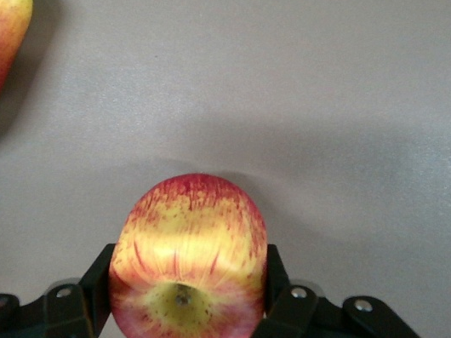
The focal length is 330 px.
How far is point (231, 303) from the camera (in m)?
0.12
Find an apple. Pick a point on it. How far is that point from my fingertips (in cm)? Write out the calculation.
Where the fingertips would meet: pixel (190, 270), depth ~ 16.4 cm
Apple: pixel (188, 269), depth ~ 11.2 cm
Ahead = object depth - fingertip depth = 11.2 - 16.4 = -5.2 cm
Right of the fingertips ~ 0.3 cm
Down from the fingertips ~ -2.0 cm
Distance = sqrt(ahead**2 + right**2 + down**2) = sqrt((-5.2)**2 + 0.3**2 + (-2.0)**2) = 5.6 cm
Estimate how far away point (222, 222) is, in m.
0.12
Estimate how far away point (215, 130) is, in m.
0.19
